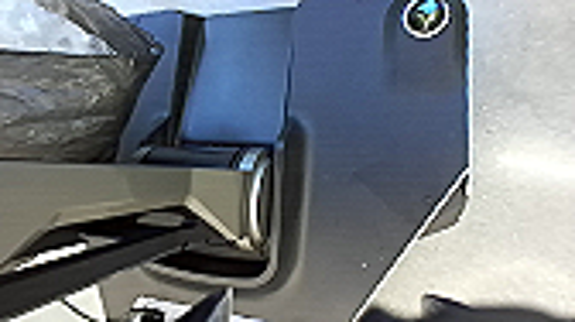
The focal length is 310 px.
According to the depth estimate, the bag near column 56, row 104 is 275 mm from the camera.
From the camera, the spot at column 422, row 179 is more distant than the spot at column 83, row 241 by 151 mm.
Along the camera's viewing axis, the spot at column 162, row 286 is 453 mm out.
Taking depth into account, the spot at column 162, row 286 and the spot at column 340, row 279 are 259 mm apart.
